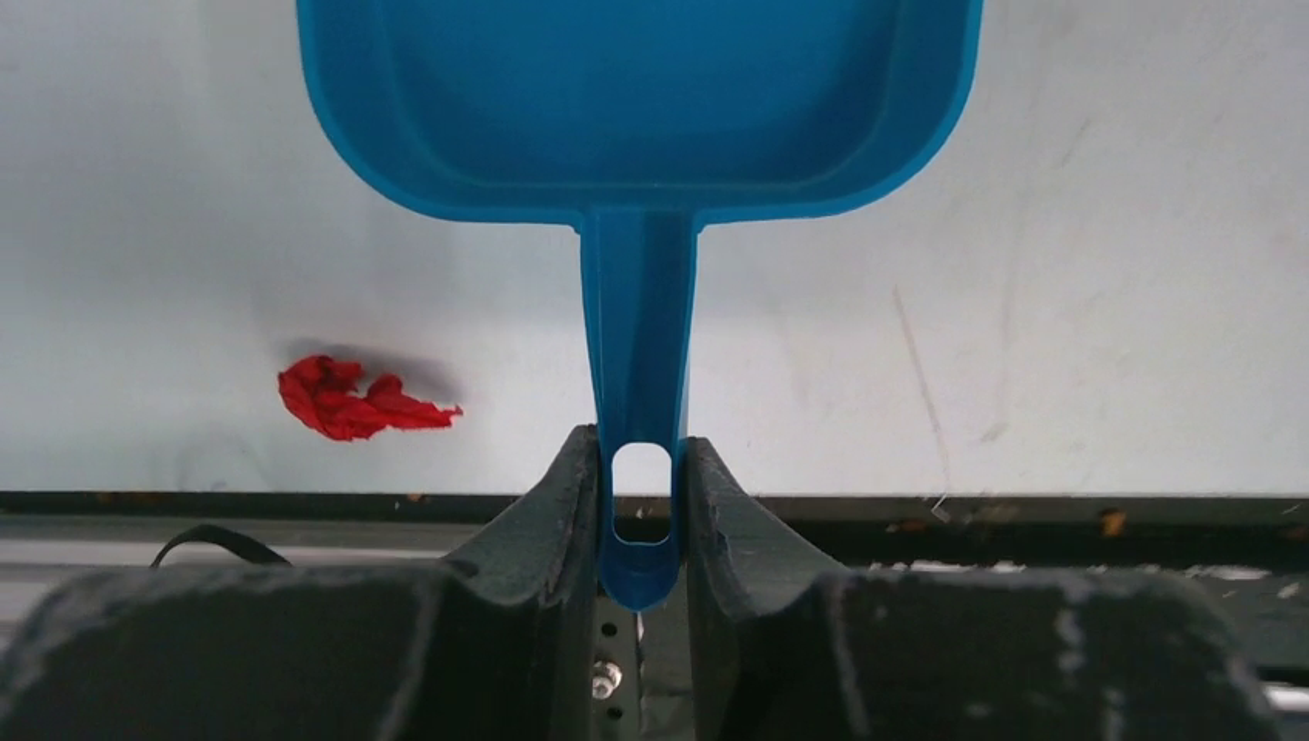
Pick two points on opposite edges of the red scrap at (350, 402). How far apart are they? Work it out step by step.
Physical span ≈ 5.4 cm
Endpoints: (278, 380), (431, 428)
Span in the image = √((431 - 278)² + (428 - 380)²) = 160 px
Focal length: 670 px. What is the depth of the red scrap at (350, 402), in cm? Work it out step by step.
Depth = focal length × physical span / span in the image = 670 × 5.4 / 160 = 22.6 cm
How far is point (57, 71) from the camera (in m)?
0.211
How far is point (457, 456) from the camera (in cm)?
24.3
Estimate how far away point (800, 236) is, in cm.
20.8
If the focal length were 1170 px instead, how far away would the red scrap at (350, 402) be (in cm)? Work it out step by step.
Depth = focal length × physical span / span in the image = 1170 × 5.4 / 160 = 39.5 cm
